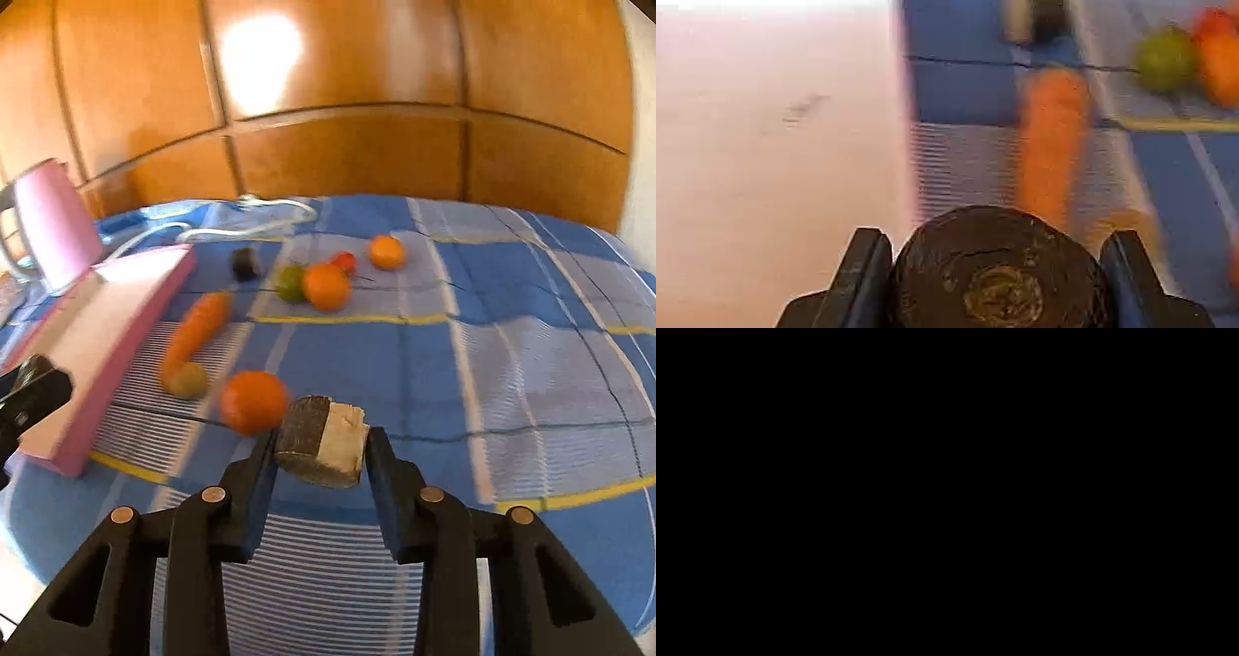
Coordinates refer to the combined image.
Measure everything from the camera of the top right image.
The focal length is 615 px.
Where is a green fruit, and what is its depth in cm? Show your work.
Pixel: (1166, 63)
Edges: (1158, 31), (1171, 98)
Span in the image = √((1171 - 1158)² + (98 - 31)²) = 68 px
Physical span ≈ 3.5 cm
Depth = focal length · physical span / span in the image = 615 · 3.5 / 68 = 31.7 cm
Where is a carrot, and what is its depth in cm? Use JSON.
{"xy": [1055, 143], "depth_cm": 24.2}
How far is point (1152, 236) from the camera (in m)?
0.229
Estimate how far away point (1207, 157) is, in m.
0.272
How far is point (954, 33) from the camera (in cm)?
33.8
